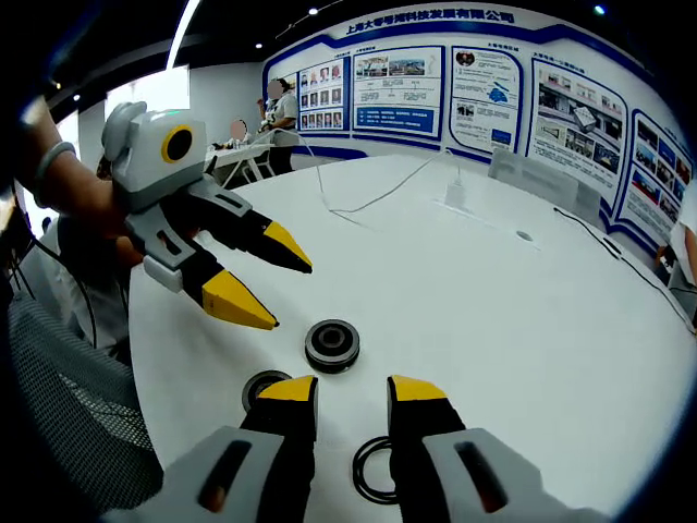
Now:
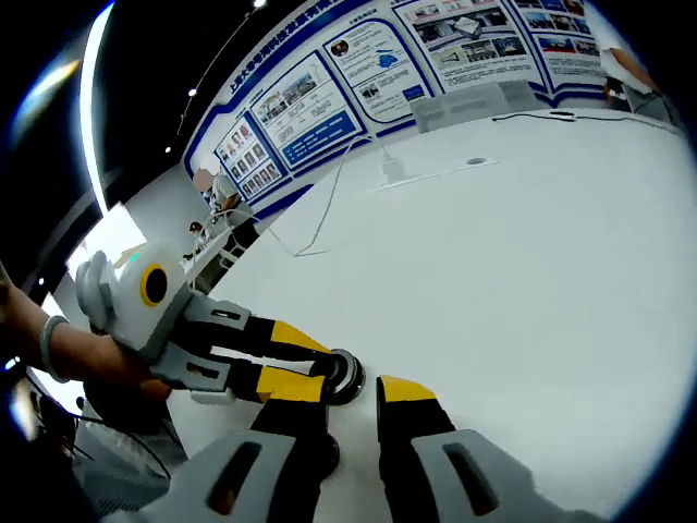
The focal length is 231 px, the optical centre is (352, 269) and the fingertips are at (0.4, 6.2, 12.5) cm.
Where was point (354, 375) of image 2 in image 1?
[353, 354]
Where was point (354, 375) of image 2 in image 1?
[353, 354]
